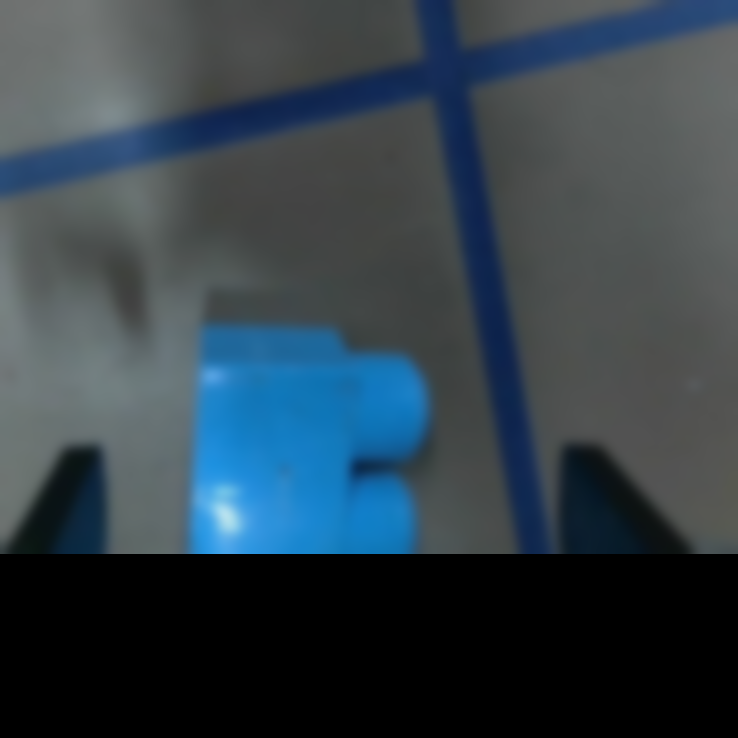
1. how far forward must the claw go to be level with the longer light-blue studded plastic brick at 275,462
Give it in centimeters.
0.6
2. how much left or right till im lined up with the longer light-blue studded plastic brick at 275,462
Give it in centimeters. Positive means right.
-1.3
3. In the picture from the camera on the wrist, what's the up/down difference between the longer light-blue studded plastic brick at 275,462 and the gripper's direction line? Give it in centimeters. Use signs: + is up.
-0.4
